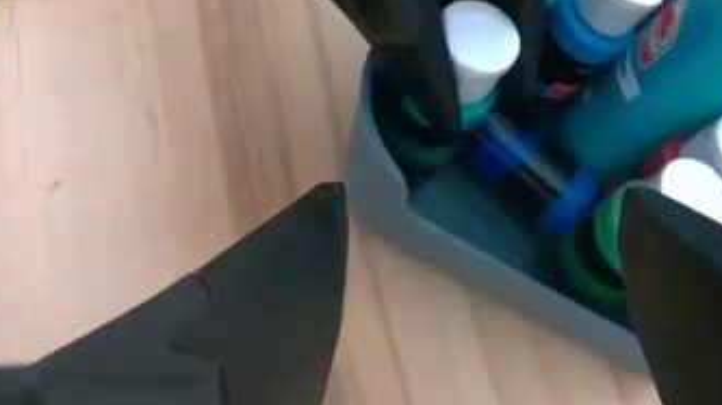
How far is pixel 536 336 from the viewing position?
11.55 inches

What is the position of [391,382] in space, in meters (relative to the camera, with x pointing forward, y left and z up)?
(0.271, -0.012, -0.067)

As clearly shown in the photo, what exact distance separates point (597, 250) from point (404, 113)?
0.272 ft

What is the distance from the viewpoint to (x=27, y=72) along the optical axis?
0.903 ft

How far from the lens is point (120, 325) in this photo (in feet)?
0.23

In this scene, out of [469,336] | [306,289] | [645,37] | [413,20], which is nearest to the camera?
[306,289]

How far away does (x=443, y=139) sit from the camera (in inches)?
9.17

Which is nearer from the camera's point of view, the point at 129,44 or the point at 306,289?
the point at 306,289

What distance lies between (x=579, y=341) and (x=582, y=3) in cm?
13.7

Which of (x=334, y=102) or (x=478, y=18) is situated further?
(x=334, y=102)

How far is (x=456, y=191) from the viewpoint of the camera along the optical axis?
30.3 cm

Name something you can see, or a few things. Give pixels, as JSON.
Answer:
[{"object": "grey bin", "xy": [436, 217]}]

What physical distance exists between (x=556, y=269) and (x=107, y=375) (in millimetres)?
237

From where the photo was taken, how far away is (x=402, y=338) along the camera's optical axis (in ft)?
0.91

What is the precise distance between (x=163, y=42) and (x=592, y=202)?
0.19 meters

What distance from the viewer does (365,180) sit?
0.24 m

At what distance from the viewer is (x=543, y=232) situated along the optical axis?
11.68 inches

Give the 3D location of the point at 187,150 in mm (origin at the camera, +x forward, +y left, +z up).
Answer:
(281, 67, 21)
